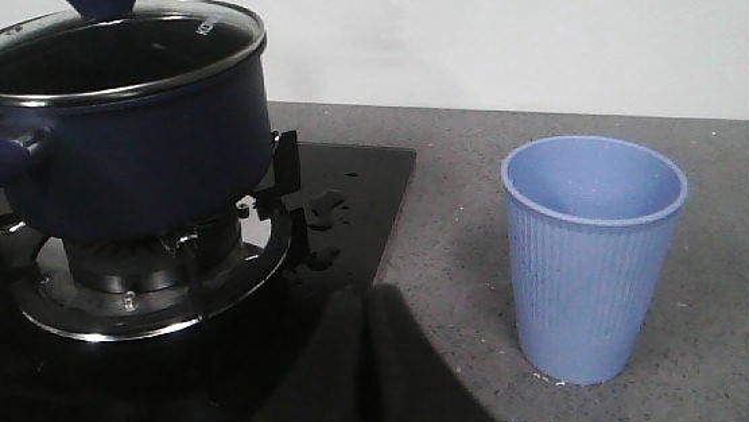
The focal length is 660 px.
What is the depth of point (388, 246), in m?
0.443
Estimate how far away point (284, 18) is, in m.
0.621
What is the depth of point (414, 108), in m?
0.640
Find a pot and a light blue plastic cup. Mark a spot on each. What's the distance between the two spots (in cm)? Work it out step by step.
Pot: pixel (125, 124), depth: about 31.8 cm
Light blue plastic cup: pixel (596, 201), depth: about 33.8 cm
Offset across the image: about 23.6 cm
Depth offset = 33.8 - 31.8 = 2.0 cm
Straight-line distance = sqrt(offset across the image^2 + depth offset^2) = sqrt(23.6^2 + 2.0^2) = 23.7 cm
